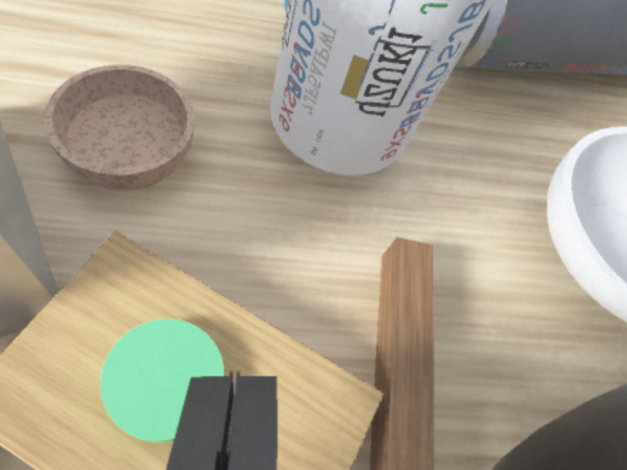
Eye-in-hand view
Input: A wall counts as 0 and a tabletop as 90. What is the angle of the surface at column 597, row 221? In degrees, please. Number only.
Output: 90
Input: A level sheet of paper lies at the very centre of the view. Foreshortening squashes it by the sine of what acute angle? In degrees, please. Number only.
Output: 58
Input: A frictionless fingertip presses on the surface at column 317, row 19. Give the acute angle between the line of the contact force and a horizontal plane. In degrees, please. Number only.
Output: 0
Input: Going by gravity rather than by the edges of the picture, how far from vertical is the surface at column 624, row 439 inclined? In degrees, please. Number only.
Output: 5
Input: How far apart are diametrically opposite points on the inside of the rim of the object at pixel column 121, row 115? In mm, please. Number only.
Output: 50
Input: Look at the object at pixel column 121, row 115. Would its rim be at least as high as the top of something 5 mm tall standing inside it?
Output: yes
